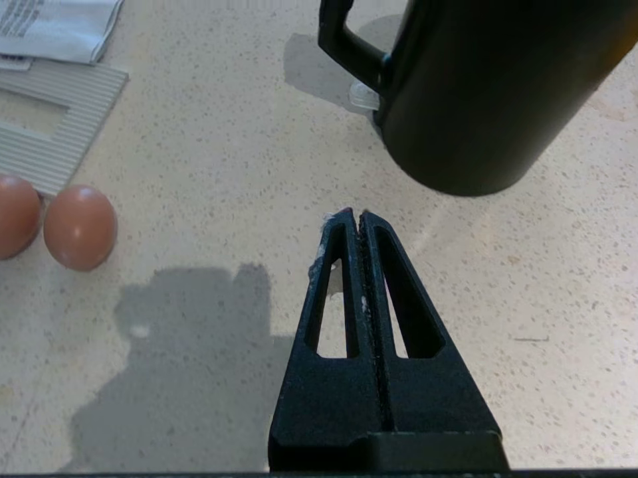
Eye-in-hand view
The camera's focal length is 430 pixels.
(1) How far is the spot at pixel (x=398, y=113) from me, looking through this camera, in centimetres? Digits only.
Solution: 31.3
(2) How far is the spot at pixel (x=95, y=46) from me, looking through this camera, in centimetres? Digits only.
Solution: 36.5
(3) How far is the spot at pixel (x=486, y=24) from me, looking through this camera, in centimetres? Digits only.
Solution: 21.1
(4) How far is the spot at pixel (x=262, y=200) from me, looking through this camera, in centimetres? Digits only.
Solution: 33.2
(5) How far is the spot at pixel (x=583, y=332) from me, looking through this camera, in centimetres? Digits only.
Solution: 30.7
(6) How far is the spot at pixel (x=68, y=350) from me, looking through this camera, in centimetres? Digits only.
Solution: 28.7
